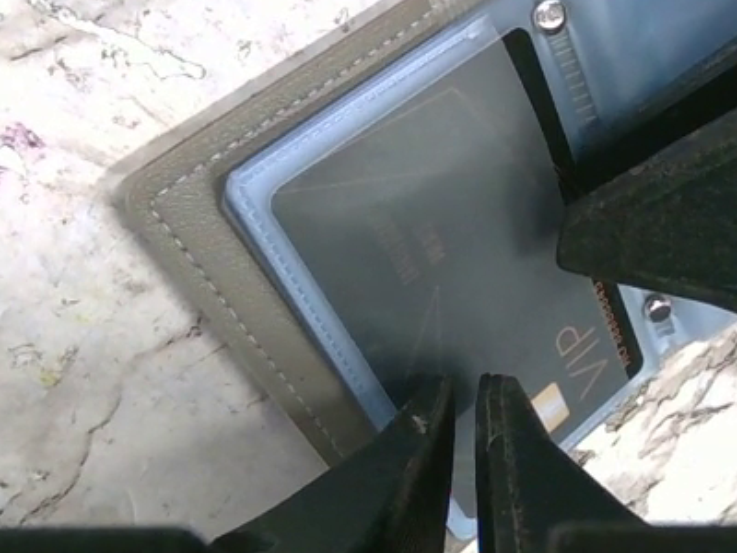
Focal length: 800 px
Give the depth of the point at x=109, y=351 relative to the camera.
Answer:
~13.2 centimeters.
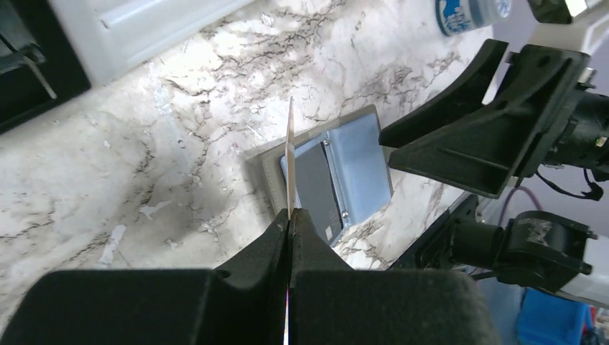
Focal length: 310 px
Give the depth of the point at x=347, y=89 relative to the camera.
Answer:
~29.9 centimeters.
